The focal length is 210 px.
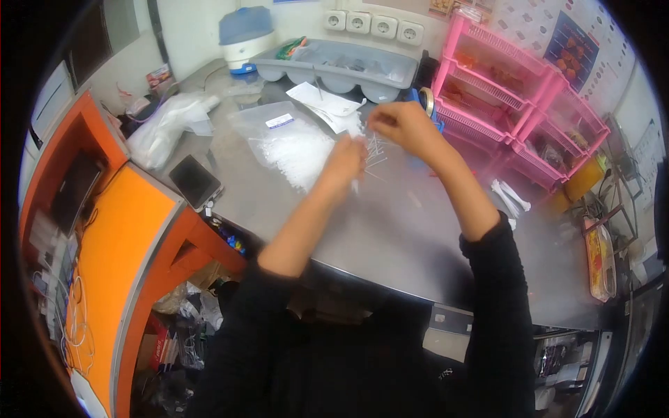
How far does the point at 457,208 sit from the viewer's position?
262mm

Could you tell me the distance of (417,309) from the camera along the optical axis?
2.181ft

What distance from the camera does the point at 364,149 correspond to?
32.0 centimetres

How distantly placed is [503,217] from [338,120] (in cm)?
39.3

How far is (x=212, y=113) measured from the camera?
0.49m

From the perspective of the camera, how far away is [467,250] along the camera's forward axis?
281 mm

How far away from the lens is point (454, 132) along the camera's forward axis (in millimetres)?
571

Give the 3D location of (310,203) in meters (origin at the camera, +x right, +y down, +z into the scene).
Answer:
(-0.044, -0.008, 0.263)

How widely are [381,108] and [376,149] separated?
177 millimetres

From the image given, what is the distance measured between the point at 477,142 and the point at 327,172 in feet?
1.83

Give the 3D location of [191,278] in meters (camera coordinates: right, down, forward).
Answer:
(-0.624, 0.277, 0.664)

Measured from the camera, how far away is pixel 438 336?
39.81 inches

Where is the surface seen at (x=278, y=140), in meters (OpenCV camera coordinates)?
(-0.145, -0.149, 0.426)

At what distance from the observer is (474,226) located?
0.25 m

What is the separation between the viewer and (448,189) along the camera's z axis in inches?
10.28
